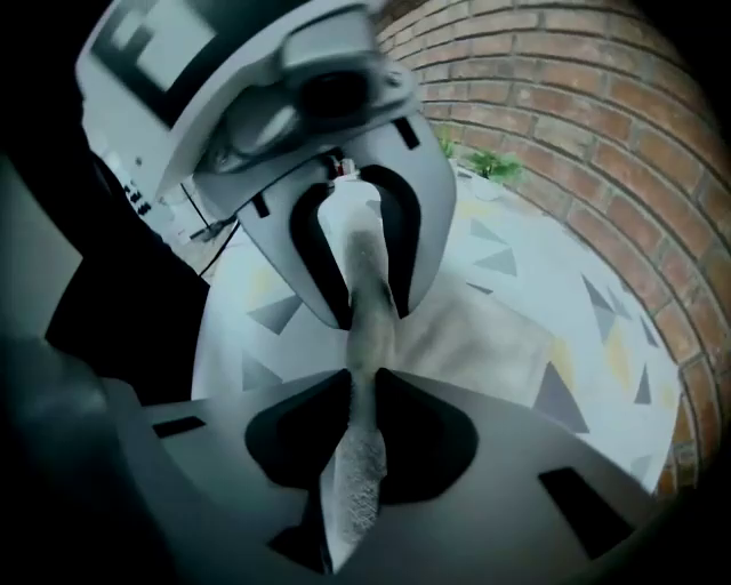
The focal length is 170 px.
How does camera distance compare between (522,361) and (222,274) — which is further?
(222,274)

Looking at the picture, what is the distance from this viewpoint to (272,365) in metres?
0.132

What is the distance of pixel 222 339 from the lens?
0.152 metres

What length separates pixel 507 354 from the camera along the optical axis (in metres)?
0.114

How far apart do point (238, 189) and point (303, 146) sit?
42mm

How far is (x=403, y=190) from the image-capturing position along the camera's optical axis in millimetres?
88

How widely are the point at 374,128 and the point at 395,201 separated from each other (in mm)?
44

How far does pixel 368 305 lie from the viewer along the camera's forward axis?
12.3cm

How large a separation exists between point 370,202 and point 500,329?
278 millimetres

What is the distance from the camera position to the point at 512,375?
103 millimetres

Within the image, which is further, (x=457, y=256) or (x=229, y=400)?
(x=457, y=256)

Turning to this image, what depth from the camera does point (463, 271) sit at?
0.569ft

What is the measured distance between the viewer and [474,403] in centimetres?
9.6

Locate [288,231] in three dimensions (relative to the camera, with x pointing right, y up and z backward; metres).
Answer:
(-0.046, 0.033, -0.092)

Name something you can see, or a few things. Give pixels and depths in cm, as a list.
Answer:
- towel [480,338]: 12.6 cm

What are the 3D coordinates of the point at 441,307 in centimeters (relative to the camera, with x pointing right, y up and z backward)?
(6.7, -1.7, -15.0)

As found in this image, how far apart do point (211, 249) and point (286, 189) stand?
265.8cm

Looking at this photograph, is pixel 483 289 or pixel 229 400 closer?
pixel 229 400
